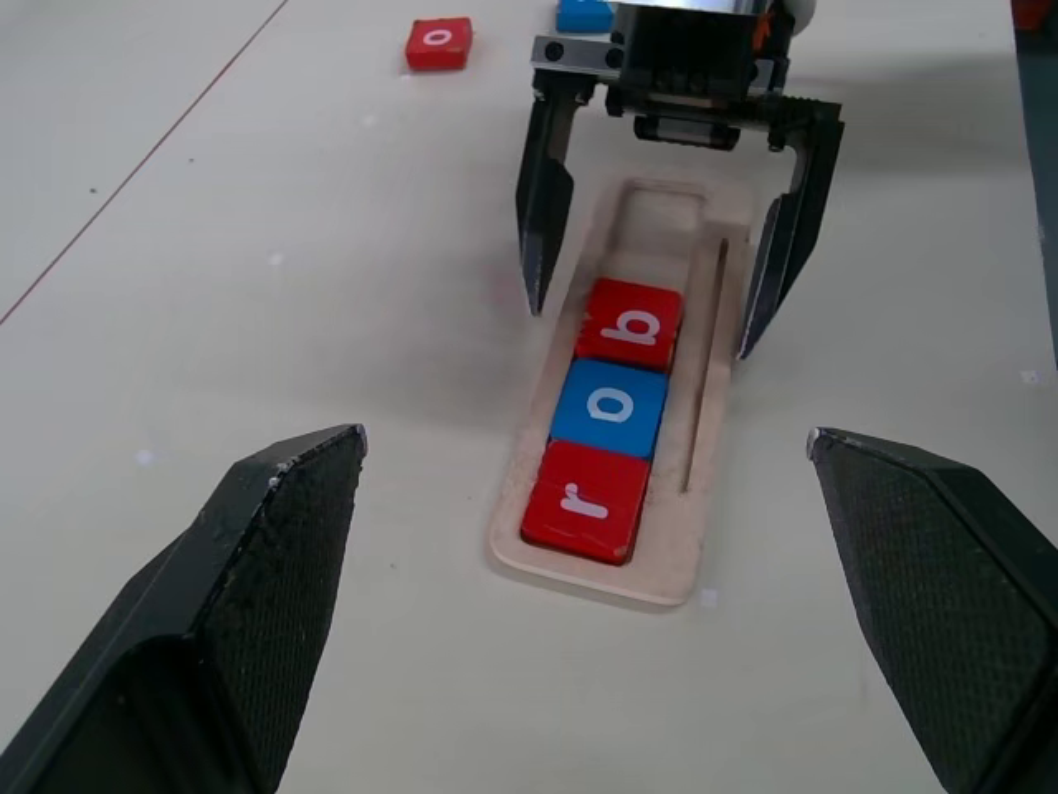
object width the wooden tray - 58 mm
